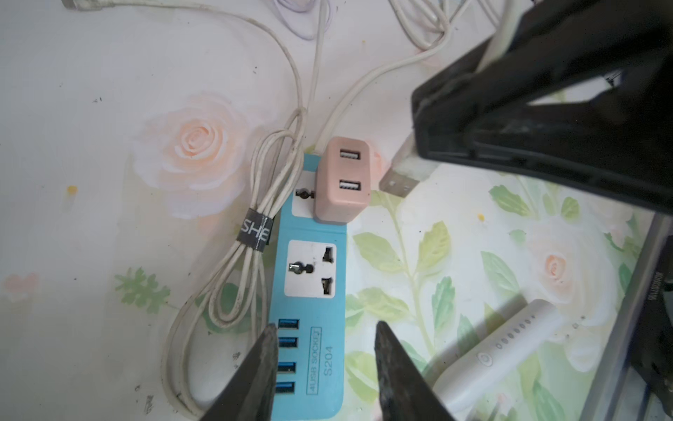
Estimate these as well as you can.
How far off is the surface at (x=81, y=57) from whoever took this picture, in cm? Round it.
19 centimetres
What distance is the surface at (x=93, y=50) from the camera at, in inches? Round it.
8 inches
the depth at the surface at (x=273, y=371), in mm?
88 millimetres
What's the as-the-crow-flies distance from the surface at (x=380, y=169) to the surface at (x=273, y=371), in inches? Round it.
7 inches
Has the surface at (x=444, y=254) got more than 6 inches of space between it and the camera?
yes
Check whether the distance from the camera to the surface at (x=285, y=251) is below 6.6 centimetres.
no
